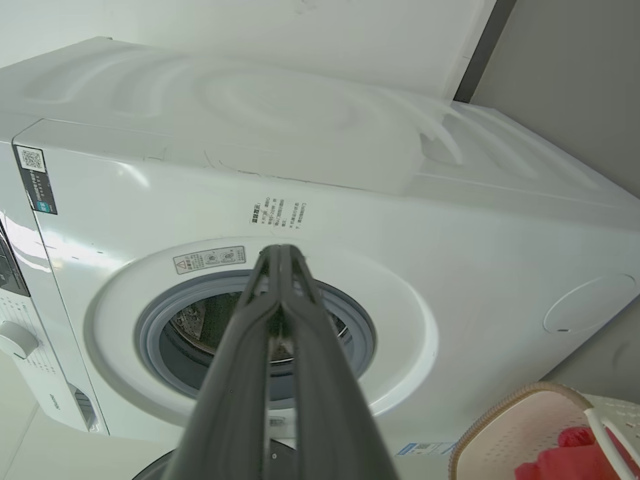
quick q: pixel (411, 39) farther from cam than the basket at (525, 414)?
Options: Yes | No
Yes
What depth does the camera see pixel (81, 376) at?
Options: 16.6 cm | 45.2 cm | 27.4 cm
45.2 cm
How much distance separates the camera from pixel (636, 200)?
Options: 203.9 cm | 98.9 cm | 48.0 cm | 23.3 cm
48.0 cm
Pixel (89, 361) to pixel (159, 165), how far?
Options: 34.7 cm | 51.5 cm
34.7 cm
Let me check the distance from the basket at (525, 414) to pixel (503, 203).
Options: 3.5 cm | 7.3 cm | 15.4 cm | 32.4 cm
32.4 cm
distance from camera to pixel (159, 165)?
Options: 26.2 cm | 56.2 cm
26.2 cm
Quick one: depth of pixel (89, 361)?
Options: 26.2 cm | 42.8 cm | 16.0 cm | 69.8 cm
42.8 cm
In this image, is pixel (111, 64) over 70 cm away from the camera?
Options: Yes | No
No
